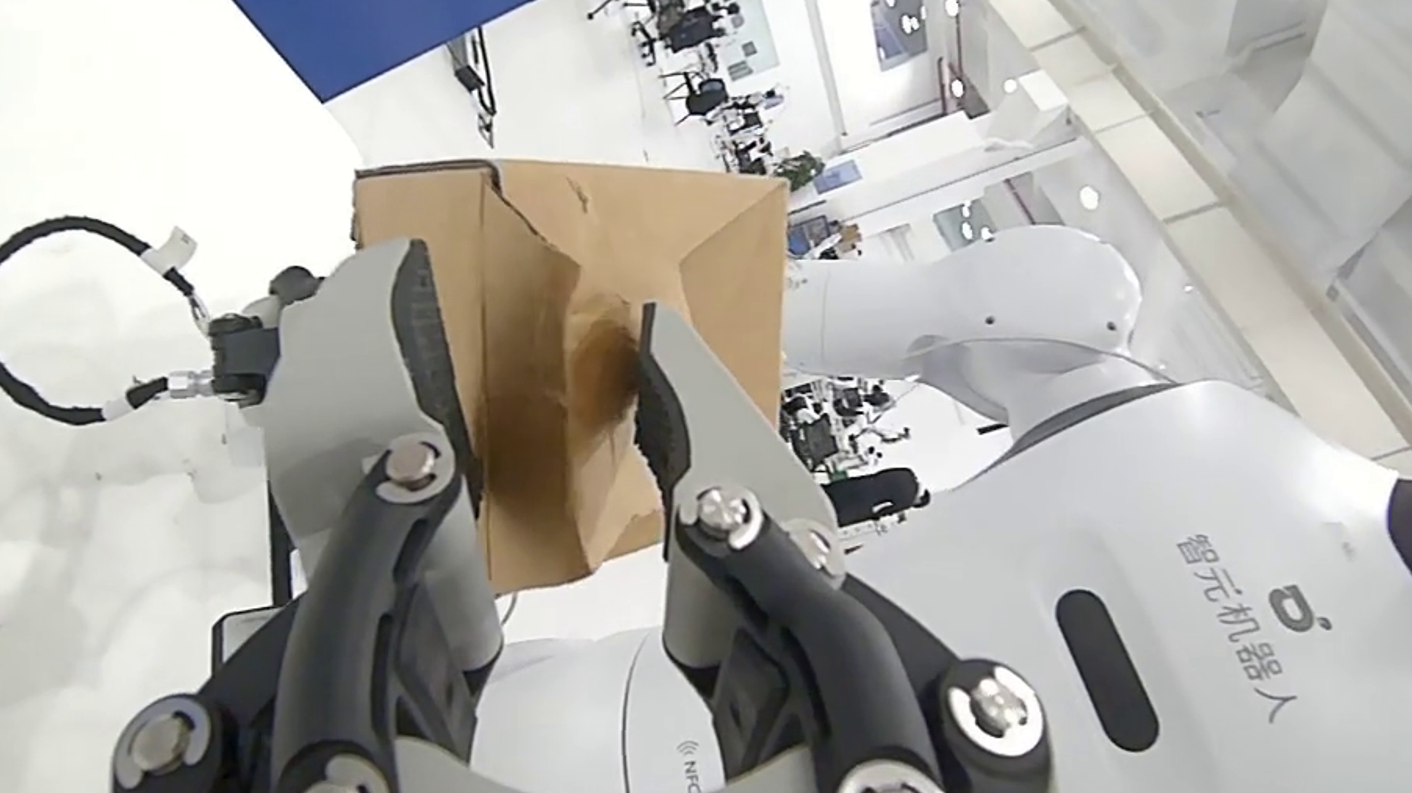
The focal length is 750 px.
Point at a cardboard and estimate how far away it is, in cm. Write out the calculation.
Pixel: (550, 261)
Edges: (570, 165), (570, 579)
Apparent span = 579 - 165 = 414 px
Real span ≈ 7.6 cm
Depth = focal length · real span / apparent span = 750 · 7.6 / 414 = 13.8 cm
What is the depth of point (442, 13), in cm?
103.0
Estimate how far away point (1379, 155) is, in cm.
383.2
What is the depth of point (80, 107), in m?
0.411
